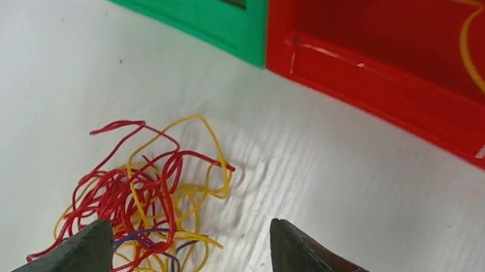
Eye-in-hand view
How far do I shift left or right to line up with the red bin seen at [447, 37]? (in centimetres) Return JSON. Use signs: + is left.
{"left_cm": -12.1}
From the tips of the fingers, how far forward along the approach axis is the red bin? (in centimetres) Return JSON.
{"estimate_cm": 9.4}
